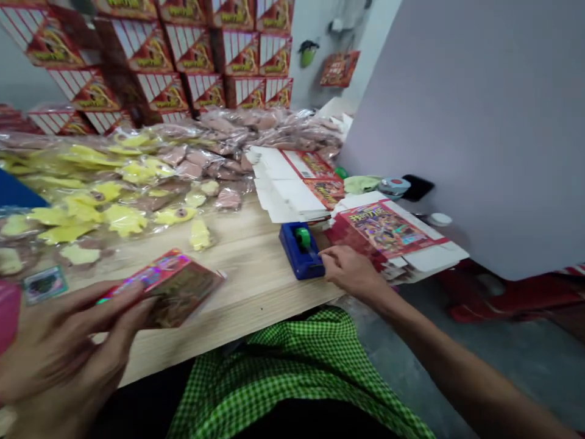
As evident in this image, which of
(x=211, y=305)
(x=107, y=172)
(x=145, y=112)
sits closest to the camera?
(x=211, y=305)

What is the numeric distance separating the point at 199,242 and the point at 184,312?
0.207 meters

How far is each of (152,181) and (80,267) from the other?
30.2cm

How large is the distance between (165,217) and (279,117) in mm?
622

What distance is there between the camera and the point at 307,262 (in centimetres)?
36.0

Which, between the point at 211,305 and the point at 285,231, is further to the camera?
the point at 285,231

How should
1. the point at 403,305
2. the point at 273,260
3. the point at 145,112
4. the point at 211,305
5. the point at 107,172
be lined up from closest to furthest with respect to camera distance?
the point at 403,305, the point at 211,305, the point at 273,260, the point at 107,172, the point at 145,112

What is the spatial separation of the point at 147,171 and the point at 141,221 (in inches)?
6.63

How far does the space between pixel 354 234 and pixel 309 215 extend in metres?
0.110

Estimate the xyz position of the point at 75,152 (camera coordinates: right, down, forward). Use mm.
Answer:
(-588, -241, 463)

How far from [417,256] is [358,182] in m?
0.324

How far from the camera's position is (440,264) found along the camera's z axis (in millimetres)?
345

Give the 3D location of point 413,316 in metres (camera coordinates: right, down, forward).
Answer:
(0.142, 0.153, 0.242)

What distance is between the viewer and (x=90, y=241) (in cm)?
38.6

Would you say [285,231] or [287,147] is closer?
[285,231]

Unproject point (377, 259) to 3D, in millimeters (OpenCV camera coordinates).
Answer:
(153, 96, 365)

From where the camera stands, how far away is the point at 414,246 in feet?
1.176

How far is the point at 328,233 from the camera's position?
49.0cm

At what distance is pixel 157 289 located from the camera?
0.568ft

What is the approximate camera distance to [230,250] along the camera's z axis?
1.400ft

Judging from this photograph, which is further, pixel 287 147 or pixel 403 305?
pixel 287 147

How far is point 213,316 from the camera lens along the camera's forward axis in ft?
1.049

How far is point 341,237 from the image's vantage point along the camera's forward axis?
437 mm
